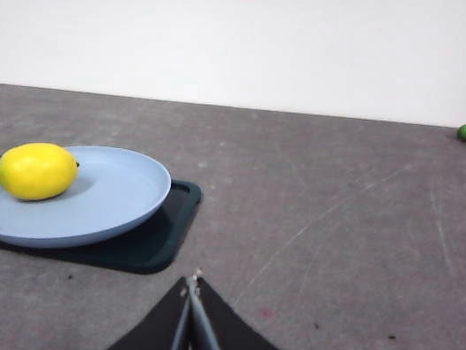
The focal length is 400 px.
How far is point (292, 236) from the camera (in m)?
0.39
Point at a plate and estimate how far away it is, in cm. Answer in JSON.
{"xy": [120, 185], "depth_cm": 44.4}
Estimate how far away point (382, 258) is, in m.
0.37
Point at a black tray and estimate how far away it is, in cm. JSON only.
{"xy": [144, 250], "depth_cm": 35.3}
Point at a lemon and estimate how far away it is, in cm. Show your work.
Position in the image: (34, 171)
Endpoints: (35, 143), (35, 199)
Size in pixels = 199 - 143 = 56 px
True size ≈ 5.7 cm
Depth = focal length · true size / size in pixels = 400 · 5.7 / 56 = 40.7 cm
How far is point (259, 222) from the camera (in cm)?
41.2
